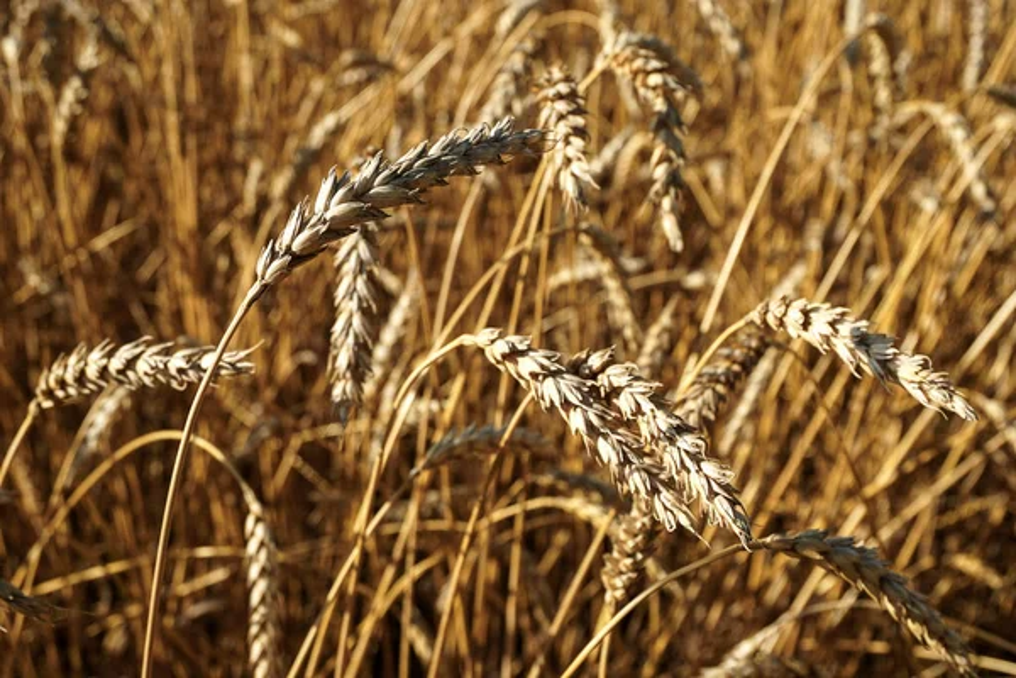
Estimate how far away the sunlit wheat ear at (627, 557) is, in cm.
68.3
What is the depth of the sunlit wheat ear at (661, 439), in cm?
58.5
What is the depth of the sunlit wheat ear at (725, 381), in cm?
70.9
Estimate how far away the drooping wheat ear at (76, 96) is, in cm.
98.1
